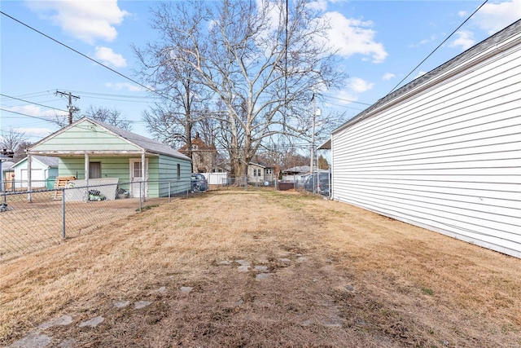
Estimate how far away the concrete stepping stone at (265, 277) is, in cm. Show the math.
Edge pixels: (255, 278), (273, 274)
True size ≈ 23.9 cm
Size in pixels = √((273 - 255)² + (278 - 274)²) = 18 px
Focal length ≈ 260 px
Depth = focal length × true size / size in pixels = 260 × 23.9 / 18 = 345.2 cm
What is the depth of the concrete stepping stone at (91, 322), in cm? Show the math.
Edge pixels: (80, 326), (104, 317)
True size ≈ 21.8 cm
Size in pixels = √((104 - 80)² + (326 - 317)²) = 26 px
Depth = focal length × true size / size in pixels = 260 × 21.8 / 26 = 218.0 cm
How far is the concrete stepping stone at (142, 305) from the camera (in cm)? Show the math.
Edge pixels: (133, 307), (152, 302)
True size ≈ 18.7 cm
Size in pixels = √((152 - 133)² + (307 - 302)²) = 20 px
Depth = focal length × true size / size in pixels = 260 × 18.7 / 20 = 243.1 cm
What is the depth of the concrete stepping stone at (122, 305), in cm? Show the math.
Edge pixels: (114, 306), (130, 303)
True size ≈ 15.9 cm
Size in pixels = √((130 - 114)² + (306 - 303)²) = 16 px
Depth = focal length × true size / size in pixels = 260 × 15.9 / 16 = 258.4 cm
